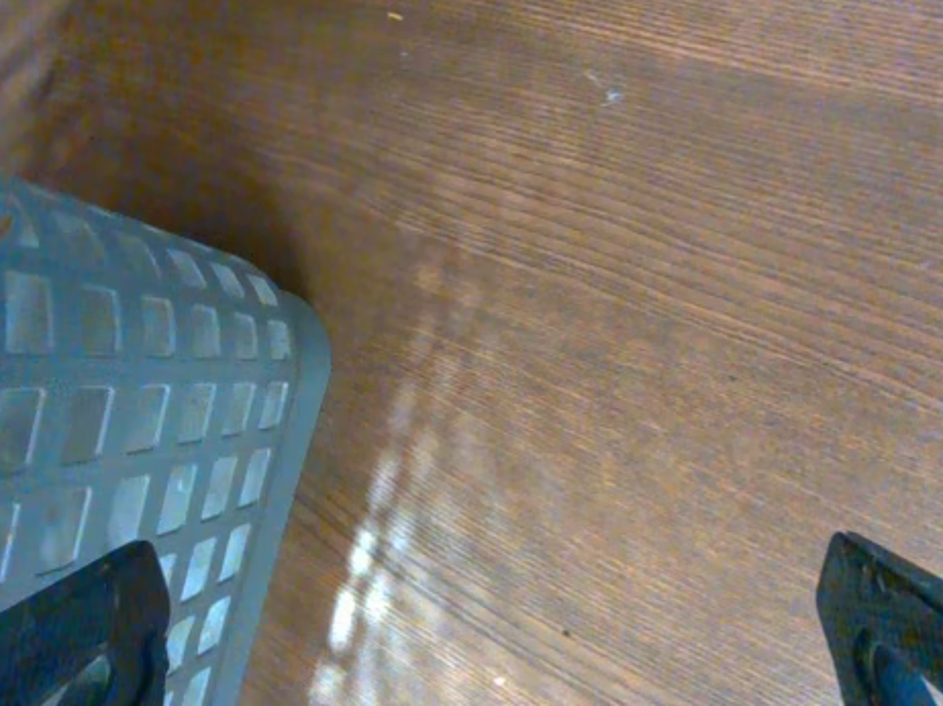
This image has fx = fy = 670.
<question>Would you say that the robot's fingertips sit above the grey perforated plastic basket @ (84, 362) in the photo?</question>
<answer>no</answer>
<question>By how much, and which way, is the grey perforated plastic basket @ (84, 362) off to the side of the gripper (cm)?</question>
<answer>left: 12.4 cm</answer>
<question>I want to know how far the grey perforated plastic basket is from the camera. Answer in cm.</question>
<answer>19.8 cm</answer>
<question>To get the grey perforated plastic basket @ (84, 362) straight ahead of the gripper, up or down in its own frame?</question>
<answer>down</answer>
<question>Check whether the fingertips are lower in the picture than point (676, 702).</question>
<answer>no</answer>
